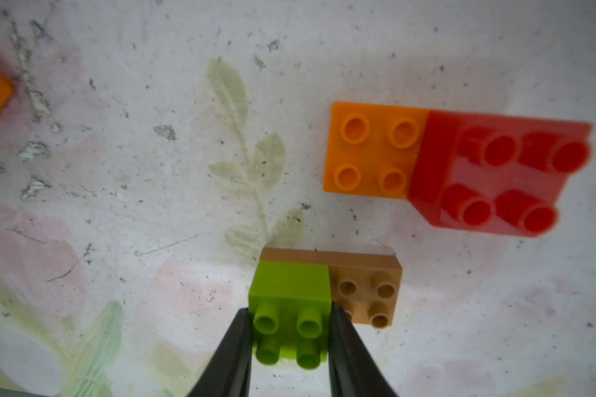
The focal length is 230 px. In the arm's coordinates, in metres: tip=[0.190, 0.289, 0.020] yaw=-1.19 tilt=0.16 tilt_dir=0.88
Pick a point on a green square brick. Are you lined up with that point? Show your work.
Green square brick: at (292, 289)
Going straight down, the gripper lands at: (288, 319)
Error right in the picture ≈ 0.001 m
Error up in the picture ≈ 0.017 m
Picture right, in the arm's axes = (cos(yaw), sin(yaw)) = (cos(-1.19), sin(-1.19)) = (0.372, -0.928)
Picture up, in the arm's axes = (-sin(yaw), cos(yaw)) = (0.928, 0.372)
Move = error right * picture right + error up * picture up = 0.001 * (0.372, -0.928) + 0.017 * (0.928, 0.372) = (0.016, 0.005) m
New position = tip + move = (0.190, 0.289) + (0.016, 0.005) = (0.206, 0.294) m
Length of the move = sqrt(0.016^2 + 0.005^2) = 0.017 m
Lined up (within 0.02 m)? 0.017 < 0.02, so yes
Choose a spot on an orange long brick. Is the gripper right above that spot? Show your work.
Orange long brick: at (372, 149)
Going straight down, the gripper lands at: (288, 319)
Error right in the picture ≈ 0.028 m
Error up in the picture ≈ 0.065 m
Picture right, in the arm's axes = (cos(yaw), sin(yaw)) = (cos(-1.19), sin(-1.19)) = (0.372, -0.928)
Picture up, in the arm's axes = (-sin(yaw), cos(yaw)) = (0.928, 0.372)
Move = error right * picture right + error up * picture up = 0.028 * (0.372, -0.928) + 0.065 * (0.928, 0.372) = (0.071, -0.002) m
New position = tip + move = (0.190, 0.289) + (0.071, -0.002) = (0.261, 0.287) m
Length of the move = sqrt(0.071^2 + (-0.002)^2) = 0.071 m
Lined up (within 0.02 m)? 0.071 >= 0.02, so no
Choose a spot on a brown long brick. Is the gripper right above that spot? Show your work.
Brown long brick: at (365, 287)
Going straight down, the gripper lands at: (288, 319)
Error right in the picture ≈ 0.033 m
Error up in the picture ≈ 0.007 m
Picture right, in the arm's axes = (cos(yaw), sin(yaw)) = (cos(-1.19), sin(-1.19)) = (0.372, -0.928)
Picture up, in the arm's axes = (-sin(yaw), cos(yaw)) = (0.928, 0.372)
Move = error right * picture right + error up * picture up = 0.033 * (0.372, -0.928) + 0.007 * (0.928, 0.372) = (0.019, -0.028) m
New position = tip + move = (0.190, 0.289) + (0.019, -0.028) = (0.209, 0.261) m
Length of the move = sqrt(0.019^2 + (-0.028)^2) = 0.034 m
Lined up (within 0.02 m)? 0.034 >= 0.02, so no
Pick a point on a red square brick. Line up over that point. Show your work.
Red square brick: at (499, 174)
Going straight down, the gripper lands at: (288, 319)
Error right in the picture ≈ 0.058 m
Error up in the picture ≈ 0.063 m
Picture right, in the arm's axes = (cos(yaw), sin(yaw)) = (cos(-1.19), sin(-1.19)) = (0.372, -0.928)
Picture up, in the arm's axes = (-sin(yaw), cos(yaw)) = (0.928, 0.372)
Move = error right * picture right + error up * picture up = 0.058 * (0.372, -0.928) + 0.063 * (0.928, 0.372) = (0.080, -0.030) m
New position = tip + move = (0.190, 0.289) + (0.080, -0.030) = (0.270, 0.259) m
Length of the move = sqrt(0.080^2 + (-0.030)^2) = 0.085 m
Already lined up (within 0.02 m)? 0.085 >= 0.02, so no
